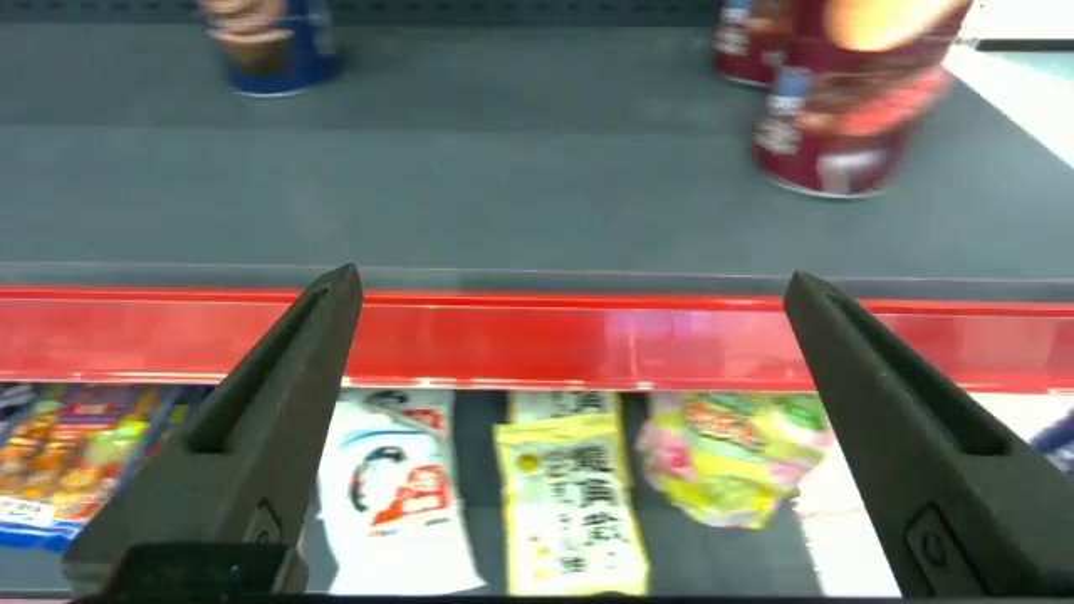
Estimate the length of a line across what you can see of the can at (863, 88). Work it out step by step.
Actual size ≈ 5.9 cm
Opposite edges: (784, 62), (927, 110)
Size in pixels = sqrt((927 - 784)^2 + (110 - 62)^2) = 151 px
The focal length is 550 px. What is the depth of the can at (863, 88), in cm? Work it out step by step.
Depth = focal length * actual size / size in pixels = 550 * 5.9 / 151 = 21.5 cm
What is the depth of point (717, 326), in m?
0.206
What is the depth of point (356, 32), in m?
0.403
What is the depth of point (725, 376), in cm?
21.4
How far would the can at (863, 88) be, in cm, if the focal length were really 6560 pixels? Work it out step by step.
Depth = focal length * actual size / size in pixels = 6560 * 5.9 / 151 = 256.3 cm
